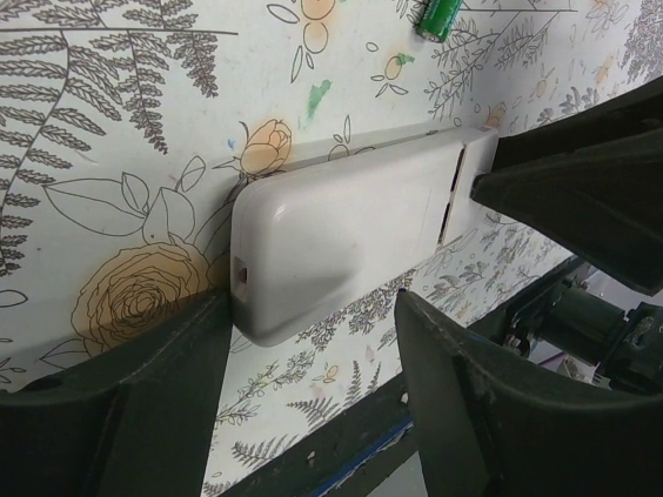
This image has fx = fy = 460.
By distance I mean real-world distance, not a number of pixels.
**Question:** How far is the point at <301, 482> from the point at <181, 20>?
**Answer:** 24cm.

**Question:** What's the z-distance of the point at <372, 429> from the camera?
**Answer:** 30cm.

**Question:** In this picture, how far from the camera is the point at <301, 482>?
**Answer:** 26cm.

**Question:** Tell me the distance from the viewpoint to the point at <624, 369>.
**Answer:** 39cm.

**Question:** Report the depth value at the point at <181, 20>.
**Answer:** 10cm.

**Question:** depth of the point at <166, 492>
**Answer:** 9cm.

